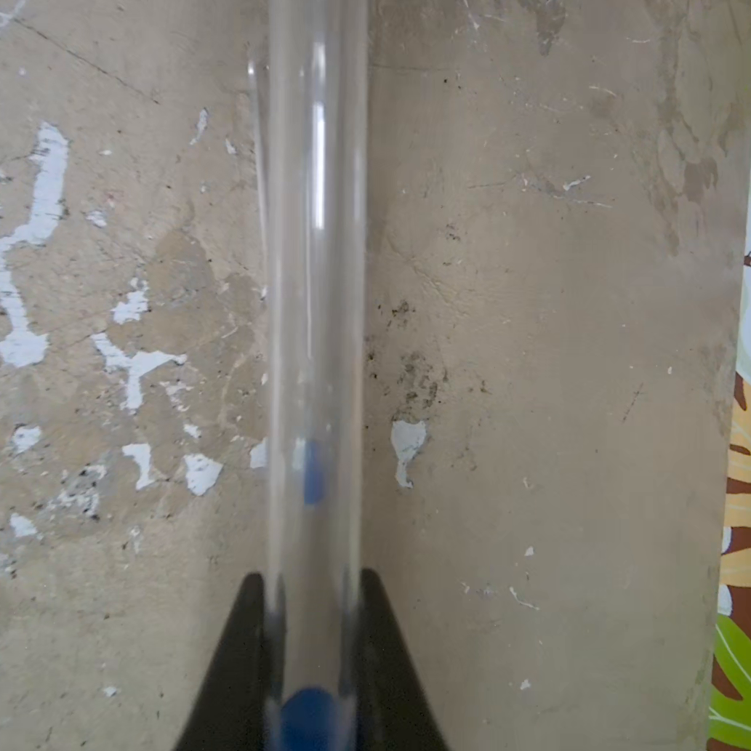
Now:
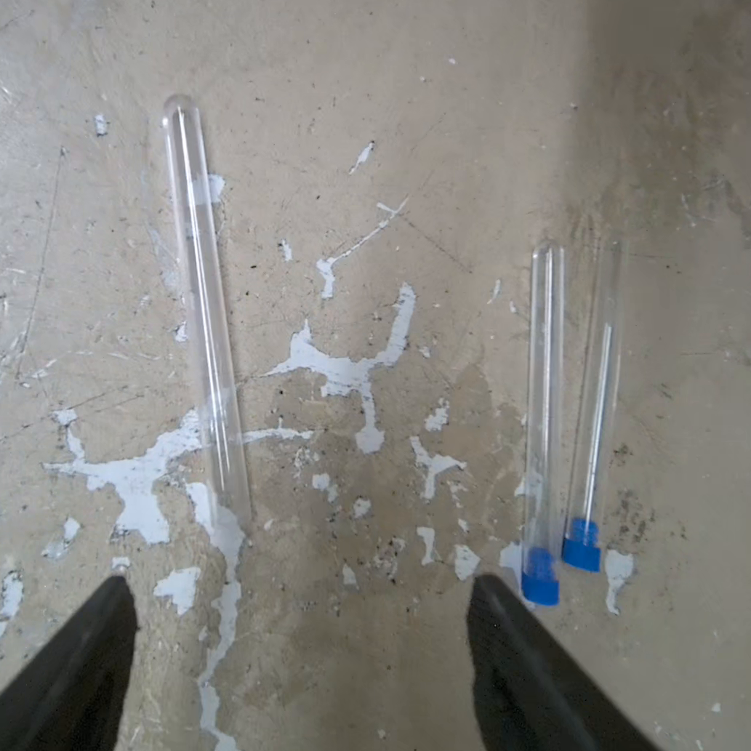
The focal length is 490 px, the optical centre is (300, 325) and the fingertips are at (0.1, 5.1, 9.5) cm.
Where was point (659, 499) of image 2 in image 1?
[452, 355]
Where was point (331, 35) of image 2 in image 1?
out of view
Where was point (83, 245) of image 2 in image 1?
out of view
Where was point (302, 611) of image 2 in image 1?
out of view
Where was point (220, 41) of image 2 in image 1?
out of view
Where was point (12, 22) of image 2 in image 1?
out of view
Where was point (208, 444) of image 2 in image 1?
out of view
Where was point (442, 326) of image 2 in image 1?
[120, 181]
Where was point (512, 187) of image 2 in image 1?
out of view
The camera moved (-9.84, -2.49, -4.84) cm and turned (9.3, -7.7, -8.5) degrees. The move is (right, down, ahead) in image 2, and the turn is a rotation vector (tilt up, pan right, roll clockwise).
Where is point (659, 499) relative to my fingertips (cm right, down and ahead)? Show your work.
In image 1: (452, 355)
Lens distortion: small
Corrected for the turn = (452, 355) rotated by (-9.3, 7.7, 8.5) degrees = (520, 469)
Disparity in x = 520 − 659 = -139 px
Pixels from centre = 520 − 300 = 220 px
Depth = (focal length × move right − pixels from centre × move ahead) / disparity = (490 × (-9.84) − 220 × (-4.84)) / (-139) = (-4821.6 − (-1064.8)) / (-139) = -3756.8 / (-139) = 27.0 cm
Right of the camera ≈ 19.8 cm
Down from the camera ≈ 9.0 cm
From the fingertips = (right, down, depth) − fingertips = (19.8, 9.0, 27.0) − (0.1, 5.1, 9.5) = (19.7, 3.9, 17.5) cm
Is that point where the fingertips would close? no
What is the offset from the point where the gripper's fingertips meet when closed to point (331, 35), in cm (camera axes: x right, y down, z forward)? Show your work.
In image 1: out of view, so can't triangulate
Depth ≈ 21.4 cm
Right of the camera ≈ 1.3 cm
Down from the camera ≈ -11.8 cm
From the fingertips = (right, down, depth) − fingertips = (1.3, -11.8, 21.4) − (0.1, 5.1, 9.5) = (1.2, -16.9, 11.9) cm
Is that point where the fingertips would close? no
